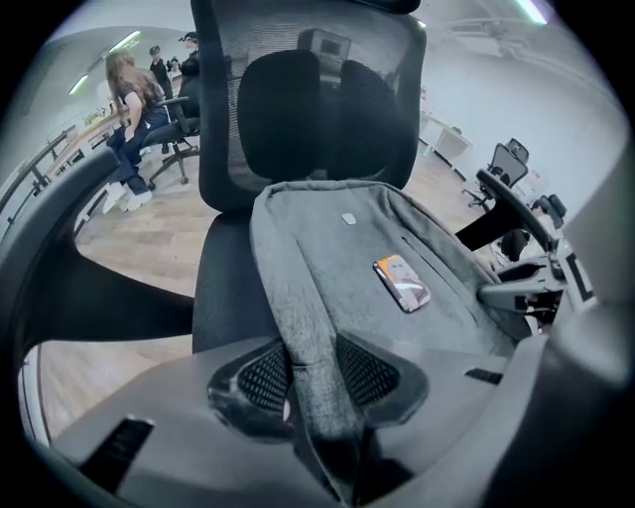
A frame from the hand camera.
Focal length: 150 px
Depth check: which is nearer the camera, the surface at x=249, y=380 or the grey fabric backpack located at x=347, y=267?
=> surface at x=249, y=380
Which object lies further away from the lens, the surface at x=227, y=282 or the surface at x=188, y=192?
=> surface at x=188, y=192
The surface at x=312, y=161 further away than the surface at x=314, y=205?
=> Yes.
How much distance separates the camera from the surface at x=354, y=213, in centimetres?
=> 22.3
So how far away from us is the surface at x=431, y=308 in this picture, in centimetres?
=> 14.6
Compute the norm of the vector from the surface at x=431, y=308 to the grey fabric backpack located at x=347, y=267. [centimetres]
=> 11.2
